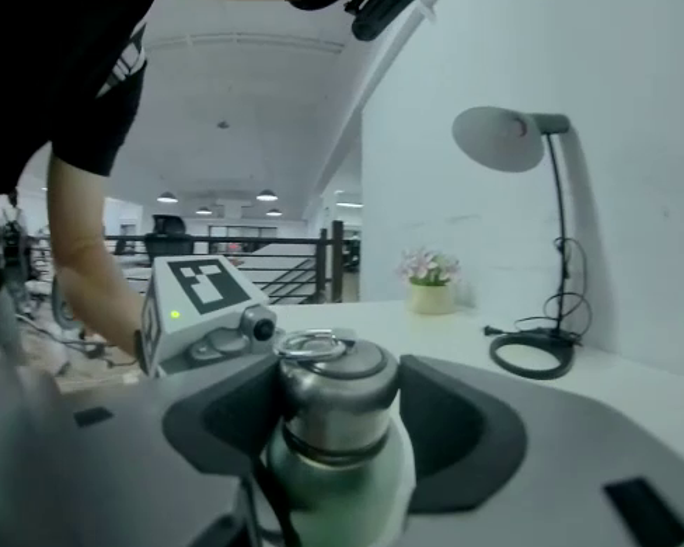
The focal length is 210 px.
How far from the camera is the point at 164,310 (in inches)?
4.10

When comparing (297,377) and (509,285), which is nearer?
(297,377)

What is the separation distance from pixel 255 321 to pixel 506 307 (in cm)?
58.7

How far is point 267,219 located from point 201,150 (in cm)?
259.5

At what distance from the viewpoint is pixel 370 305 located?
65.1 cm

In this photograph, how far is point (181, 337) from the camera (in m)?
0.108

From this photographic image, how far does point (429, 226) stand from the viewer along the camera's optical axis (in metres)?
0.799

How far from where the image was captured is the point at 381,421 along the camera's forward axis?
0.079 m

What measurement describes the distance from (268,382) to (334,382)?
0.027m

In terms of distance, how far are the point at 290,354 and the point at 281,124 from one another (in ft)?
15.790

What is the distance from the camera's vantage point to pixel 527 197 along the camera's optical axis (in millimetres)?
390

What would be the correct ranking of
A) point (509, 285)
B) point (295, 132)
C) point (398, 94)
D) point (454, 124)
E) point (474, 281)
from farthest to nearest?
point (295, 132) → point (398, 94) → point (474, 281) → point (509, 285) → point (454, 124)

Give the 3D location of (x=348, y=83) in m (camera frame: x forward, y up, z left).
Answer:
(1.740, 2.020, -0.079)

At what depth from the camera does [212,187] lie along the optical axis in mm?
4990

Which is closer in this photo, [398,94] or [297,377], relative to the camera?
[297,377]

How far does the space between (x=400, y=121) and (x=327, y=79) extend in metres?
2.725

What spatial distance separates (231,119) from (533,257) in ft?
15.891

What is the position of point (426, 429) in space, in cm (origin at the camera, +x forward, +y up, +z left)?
(7.1, -6.3, -3.4)

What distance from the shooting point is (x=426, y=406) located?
0.237ft

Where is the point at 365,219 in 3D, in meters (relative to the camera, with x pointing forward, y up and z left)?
(1.560, 0.409, -0.178)

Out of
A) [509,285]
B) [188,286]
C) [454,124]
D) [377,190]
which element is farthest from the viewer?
[377,190]

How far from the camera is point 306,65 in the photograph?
217.8 cm

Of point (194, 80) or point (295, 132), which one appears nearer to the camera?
point (194, 80)
